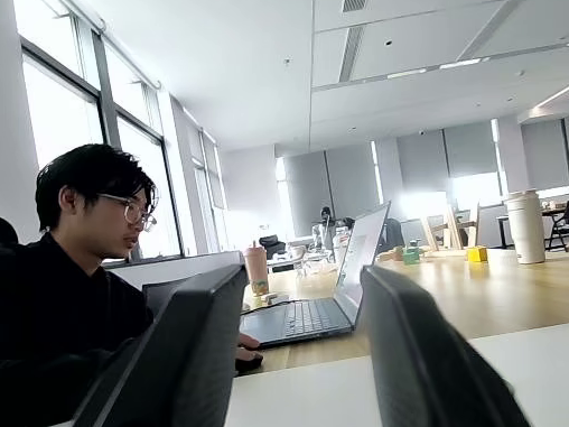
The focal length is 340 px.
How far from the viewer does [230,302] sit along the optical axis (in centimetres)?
8.1

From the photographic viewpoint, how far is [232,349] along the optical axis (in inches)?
3.21

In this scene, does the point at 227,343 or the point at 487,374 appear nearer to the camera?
the point at 487,374

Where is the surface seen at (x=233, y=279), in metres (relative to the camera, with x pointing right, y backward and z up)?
(-0.013, -0.084, -0.017)

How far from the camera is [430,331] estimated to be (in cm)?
6.3

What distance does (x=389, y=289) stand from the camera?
0.242 feet

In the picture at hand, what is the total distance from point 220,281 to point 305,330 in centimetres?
51.0

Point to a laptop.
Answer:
(318, 306)

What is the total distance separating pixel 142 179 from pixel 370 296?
788mm

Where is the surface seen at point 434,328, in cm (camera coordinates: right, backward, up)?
(2.9, -6.3, -2.2)

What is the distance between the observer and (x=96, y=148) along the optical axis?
75.5 cm

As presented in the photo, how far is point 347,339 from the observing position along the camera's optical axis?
0.502 meters

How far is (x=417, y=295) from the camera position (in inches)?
2.82

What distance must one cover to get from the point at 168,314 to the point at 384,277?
1.98 inches

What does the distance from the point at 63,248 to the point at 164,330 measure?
2.627 ft

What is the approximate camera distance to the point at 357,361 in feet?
1.276
